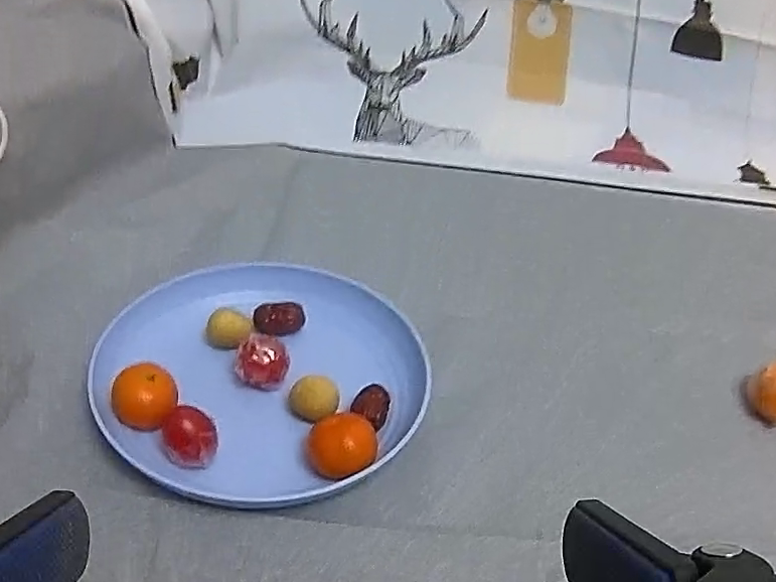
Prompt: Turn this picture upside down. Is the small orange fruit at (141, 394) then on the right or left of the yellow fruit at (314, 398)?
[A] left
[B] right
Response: B

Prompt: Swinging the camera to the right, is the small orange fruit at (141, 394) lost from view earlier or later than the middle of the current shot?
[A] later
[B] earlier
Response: B

